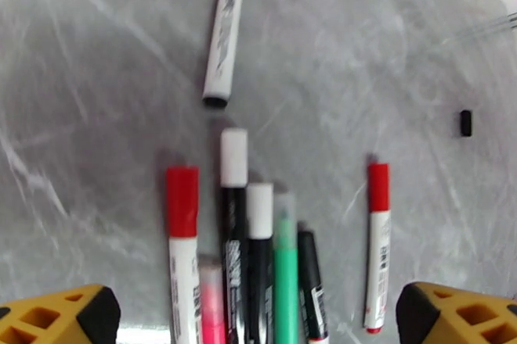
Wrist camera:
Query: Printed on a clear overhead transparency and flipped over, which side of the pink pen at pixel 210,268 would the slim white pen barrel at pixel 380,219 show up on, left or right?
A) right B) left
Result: B) left
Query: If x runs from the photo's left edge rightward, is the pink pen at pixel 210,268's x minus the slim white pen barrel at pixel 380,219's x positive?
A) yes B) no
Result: B) no
